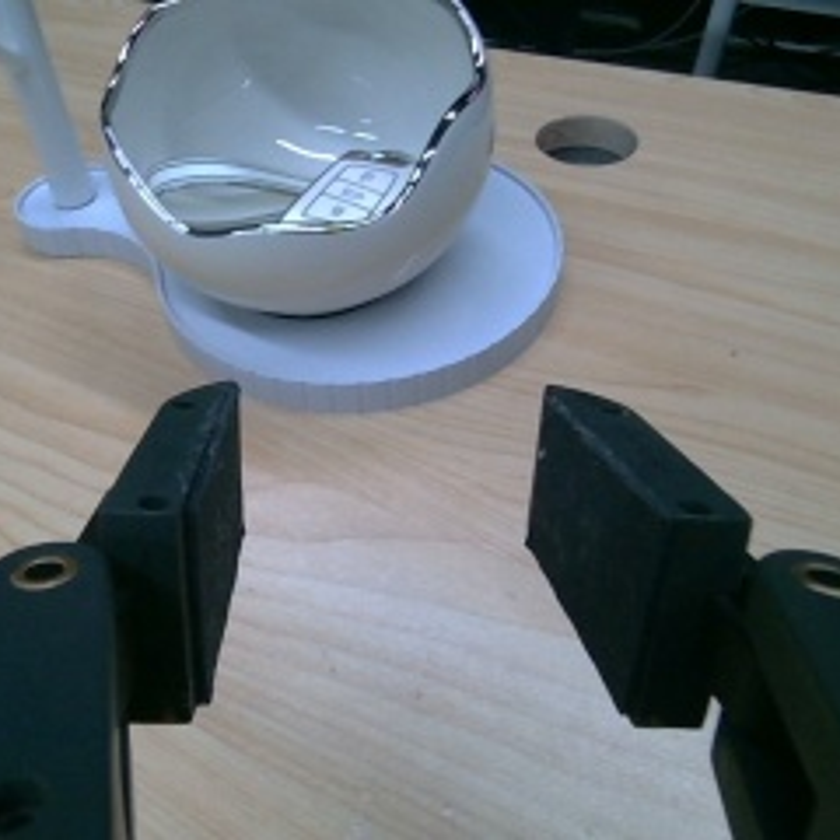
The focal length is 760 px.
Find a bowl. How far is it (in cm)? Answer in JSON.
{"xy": [299, 113], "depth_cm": 31.2}
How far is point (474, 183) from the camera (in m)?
0.255
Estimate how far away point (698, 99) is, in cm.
39.7
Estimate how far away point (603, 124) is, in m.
0.395
